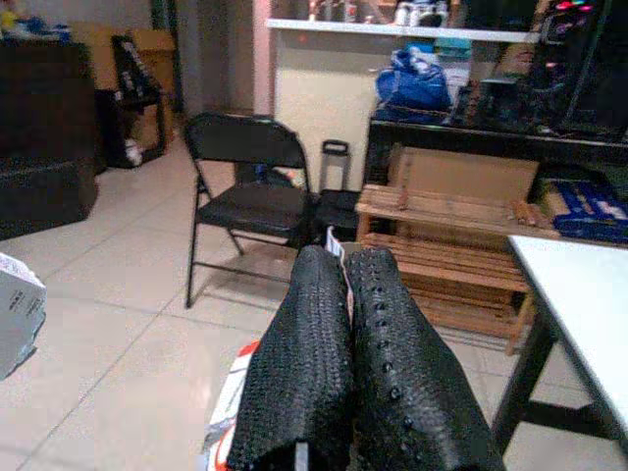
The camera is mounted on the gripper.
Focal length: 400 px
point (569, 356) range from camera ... 14.3 inches
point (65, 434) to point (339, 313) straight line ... 44.7 inches
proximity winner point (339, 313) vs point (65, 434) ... point (339, 313)
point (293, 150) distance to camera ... 43.8 inches
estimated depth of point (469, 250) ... 51.2 inches
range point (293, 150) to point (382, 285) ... 41.8 inches
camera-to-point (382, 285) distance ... 3.1 inches
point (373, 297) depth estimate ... 2.9 inches
